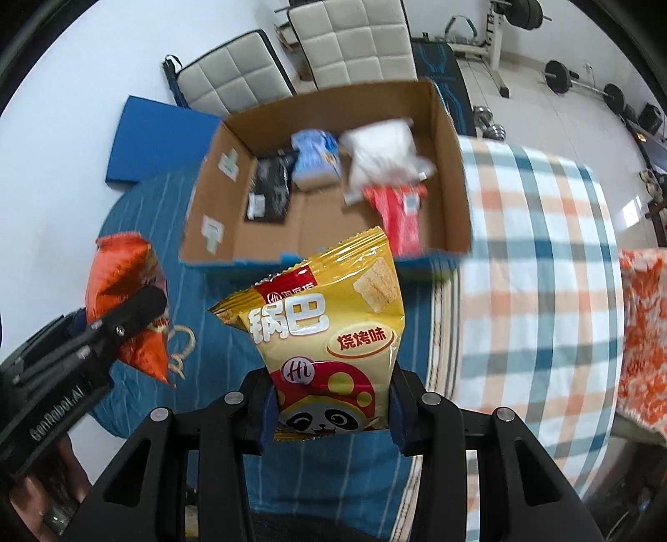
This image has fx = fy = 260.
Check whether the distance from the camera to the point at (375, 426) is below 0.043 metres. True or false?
false
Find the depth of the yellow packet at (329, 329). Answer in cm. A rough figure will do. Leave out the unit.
9
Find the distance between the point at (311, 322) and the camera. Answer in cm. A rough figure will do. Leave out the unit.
9
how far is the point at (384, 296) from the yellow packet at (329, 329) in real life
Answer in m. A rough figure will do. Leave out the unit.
0.02
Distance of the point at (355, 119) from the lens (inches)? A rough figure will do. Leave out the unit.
14
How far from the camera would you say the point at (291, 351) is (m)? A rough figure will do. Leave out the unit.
0.09
